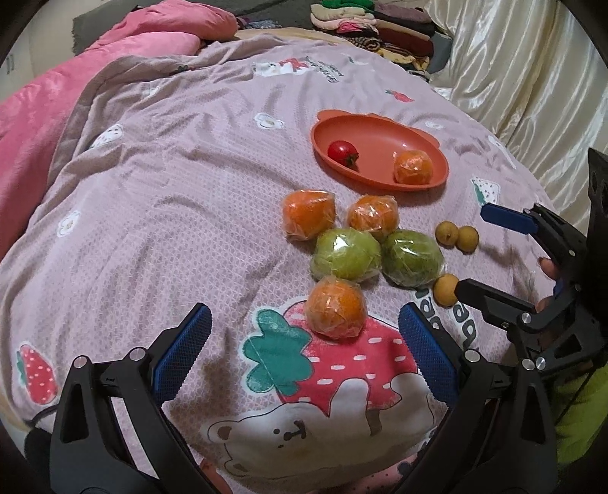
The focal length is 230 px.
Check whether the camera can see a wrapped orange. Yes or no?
Yes
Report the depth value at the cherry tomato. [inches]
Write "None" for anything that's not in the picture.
8.5
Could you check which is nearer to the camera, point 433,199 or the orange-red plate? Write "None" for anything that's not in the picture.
point 433,199
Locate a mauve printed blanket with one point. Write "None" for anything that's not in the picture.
171,189
